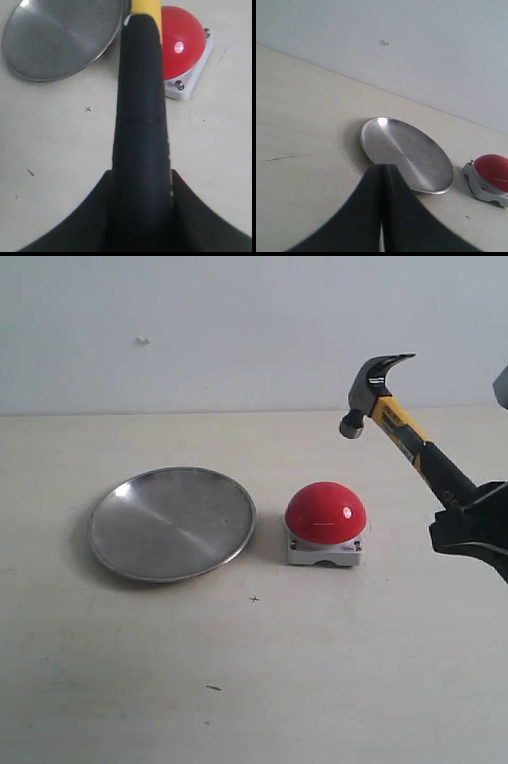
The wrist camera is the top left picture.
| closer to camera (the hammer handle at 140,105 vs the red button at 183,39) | the hammer handle |
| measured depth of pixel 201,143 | 0.272 m |
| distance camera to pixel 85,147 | 0.317 m |
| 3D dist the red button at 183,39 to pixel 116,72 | 0.111 m |
